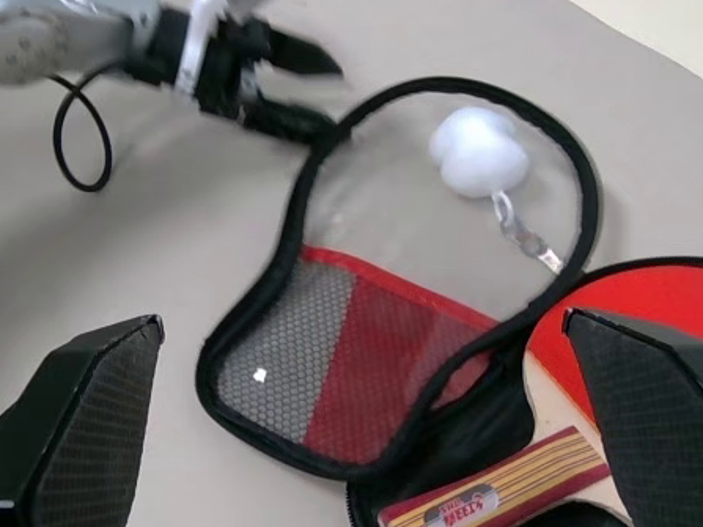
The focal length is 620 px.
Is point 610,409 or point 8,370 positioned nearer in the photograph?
point 610,409

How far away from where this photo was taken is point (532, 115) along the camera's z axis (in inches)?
16.65

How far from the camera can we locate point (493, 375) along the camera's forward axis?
31.0 cm

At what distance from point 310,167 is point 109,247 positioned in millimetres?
137

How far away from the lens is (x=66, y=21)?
0.332 m

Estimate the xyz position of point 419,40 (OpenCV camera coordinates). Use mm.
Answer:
(56, -186, 529)

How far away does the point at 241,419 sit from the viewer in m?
0.294

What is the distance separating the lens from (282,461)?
0.921 ft

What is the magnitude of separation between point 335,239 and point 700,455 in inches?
12.15

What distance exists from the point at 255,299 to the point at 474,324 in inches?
4.60

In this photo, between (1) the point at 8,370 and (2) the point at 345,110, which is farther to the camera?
(2) the point at 345,110

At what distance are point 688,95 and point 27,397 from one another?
521mm

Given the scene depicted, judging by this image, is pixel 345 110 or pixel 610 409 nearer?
pixel 610 409

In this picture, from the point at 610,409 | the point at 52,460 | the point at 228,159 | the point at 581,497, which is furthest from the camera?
the point at 228,159

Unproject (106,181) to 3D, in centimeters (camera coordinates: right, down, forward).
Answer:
(-16.4, -5.5, 40.5)

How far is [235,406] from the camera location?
0.988 ft

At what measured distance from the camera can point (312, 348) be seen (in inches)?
12.75

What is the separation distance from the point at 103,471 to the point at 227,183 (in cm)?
34.6

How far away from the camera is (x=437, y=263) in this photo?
14.37 inches

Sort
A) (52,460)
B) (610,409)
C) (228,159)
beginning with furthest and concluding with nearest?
1. (228,159)
2. (610,409)
3. (52,460)

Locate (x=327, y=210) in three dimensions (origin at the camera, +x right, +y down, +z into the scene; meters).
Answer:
(-0.015, -0.033, 0.392)

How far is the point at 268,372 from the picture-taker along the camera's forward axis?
1.031 ft

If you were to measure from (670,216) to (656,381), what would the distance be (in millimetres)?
347
